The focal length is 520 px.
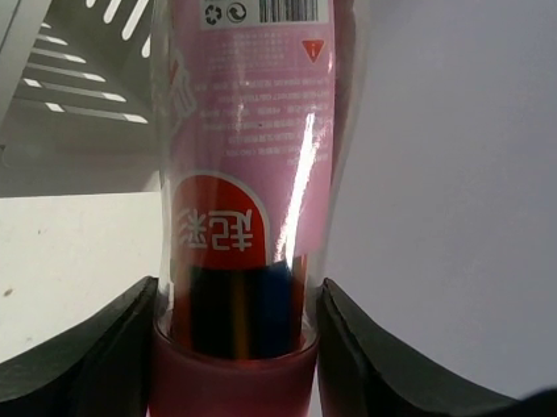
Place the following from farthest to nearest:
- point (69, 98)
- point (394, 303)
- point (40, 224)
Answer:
point (394, 303)
point (40, 224)
point (69, 98)

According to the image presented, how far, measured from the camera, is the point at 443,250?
1.461ft

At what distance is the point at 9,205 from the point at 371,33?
1.063ft

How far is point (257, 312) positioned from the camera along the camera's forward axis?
10.6 cm

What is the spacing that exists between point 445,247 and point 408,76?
14.9 centimetres

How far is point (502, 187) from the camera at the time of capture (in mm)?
416

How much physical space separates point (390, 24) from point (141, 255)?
1.002 ft

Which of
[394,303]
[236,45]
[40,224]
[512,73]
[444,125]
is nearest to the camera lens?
[236,45]

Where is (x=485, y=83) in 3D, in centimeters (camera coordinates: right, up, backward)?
(16.3, 9.9, -41.3)

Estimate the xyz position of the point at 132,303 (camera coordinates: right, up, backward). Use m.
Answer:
(-0.028, -0.018, -0.098)

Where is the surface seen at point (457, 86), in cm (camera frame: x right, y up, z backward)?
(14.5, 10.0, -42.4)

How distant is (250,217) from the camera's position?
4.06 inches

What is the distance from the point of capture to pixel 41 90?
0.13m

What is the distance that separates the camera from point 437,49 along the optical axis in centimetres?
42.8

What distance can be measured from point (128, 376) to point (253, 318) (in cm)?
4.1

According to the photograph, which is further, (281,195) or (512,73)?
(512,73)

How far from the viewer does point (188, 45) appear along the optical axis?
99mm

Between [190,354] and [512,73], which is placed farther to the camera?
[512,73]

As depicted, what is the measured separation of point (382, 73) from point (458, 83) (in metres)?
0.07

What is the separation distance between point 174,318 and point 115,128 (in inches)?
2.44

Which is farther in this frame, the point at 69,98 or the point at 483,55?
the point at 483,55

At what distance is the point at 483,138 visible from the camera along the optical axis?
0.42 m

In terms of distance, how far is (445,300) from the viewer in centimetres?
45.0
